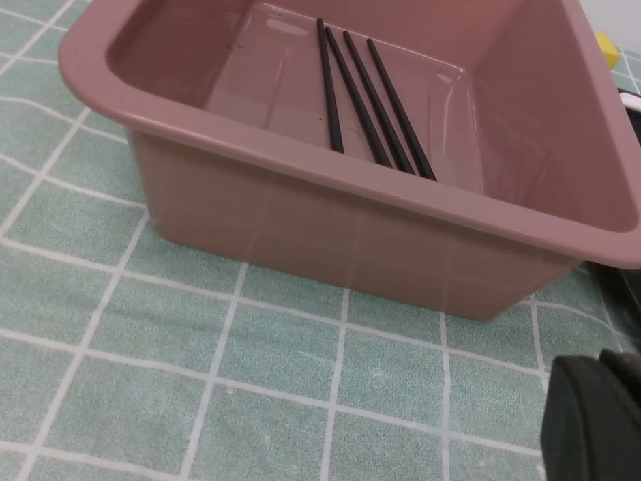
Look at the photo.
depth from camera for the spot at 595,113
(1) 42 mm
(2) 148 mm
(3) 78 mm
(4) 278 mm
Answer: (4)
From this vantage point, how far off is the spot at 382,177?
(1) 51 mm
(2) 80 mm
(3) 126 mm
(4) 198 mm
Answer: (4)
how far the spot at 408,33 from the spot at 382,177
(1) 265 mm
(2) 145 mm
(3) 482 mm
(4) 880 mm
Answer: (1)
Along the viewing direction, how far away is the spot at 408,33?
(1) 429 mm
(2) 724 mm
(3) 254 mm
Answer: (1)
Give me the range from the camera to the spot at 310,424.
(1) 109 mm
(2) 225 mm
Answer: (2)
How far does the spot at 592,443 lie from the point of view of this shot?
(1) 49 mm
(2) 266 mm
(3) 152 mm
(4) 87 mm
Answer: (4)
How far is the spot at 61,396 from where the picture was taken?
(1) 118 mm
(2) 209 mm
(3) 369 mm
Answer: (2)
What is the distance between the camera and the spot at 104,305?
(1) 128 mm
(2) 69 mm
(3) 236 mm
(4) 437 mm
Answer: (3)
